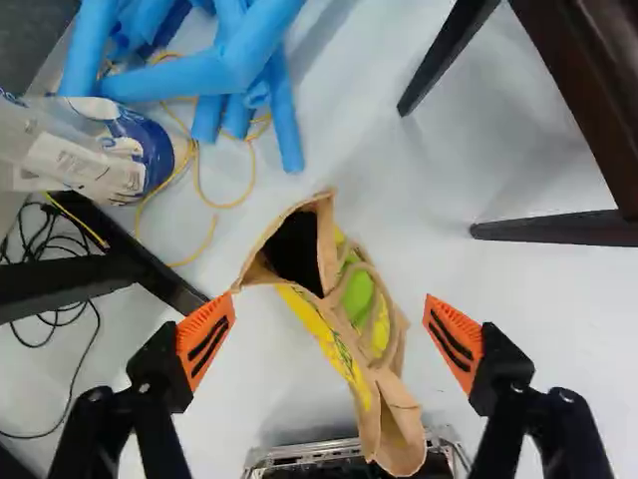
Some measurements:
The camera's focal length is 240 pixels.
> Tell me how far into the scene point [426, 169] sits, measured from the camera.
The estimated depth of point [426, 169] from the camera is 25.6 inches.
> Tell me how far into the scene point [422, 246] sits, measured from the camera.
The estimated depth of point [422, 246] from the camera is 26.1 inches.
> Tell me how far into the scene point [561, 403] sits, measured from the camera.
The estimated depth of point [561, 403] from the camera is 3.8 inches.
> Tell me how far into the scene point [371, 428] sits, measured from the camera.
The estimated depth of point [371, 428] from the camera is 15.7 inches.
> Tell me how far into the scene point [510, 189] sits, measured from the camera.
The estimated depth of point [510, 189] from the camera is 25.5 inches.
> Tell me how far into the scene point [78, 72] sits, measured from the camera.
The estimated depth of point [78, 72] from the camera is 18.4 inches.
